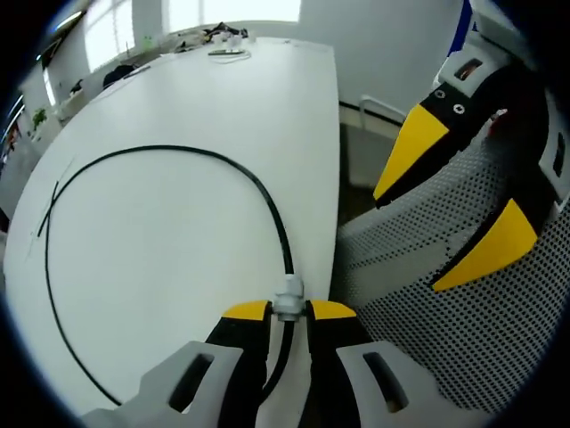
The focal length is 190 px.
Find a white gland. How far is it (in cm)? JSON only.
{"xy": [287, 297], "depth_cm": 11.0}
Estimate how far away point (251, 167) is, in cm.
21.3
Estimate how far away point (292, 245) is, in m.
0.170
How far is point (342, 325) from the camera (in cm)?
7.2
